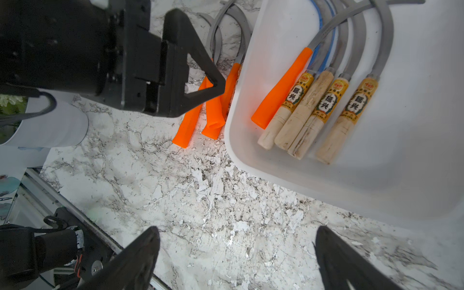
Relative to my fingertips, how far to the side is the white tray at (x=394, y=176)? Measure in cm.
=> The lateral offset of the white tray from the gripper fingertips is 21 cm to the right.
Still short of the white tray after the jaws advance 18 cm straight ahead? Yes or no?
=> No
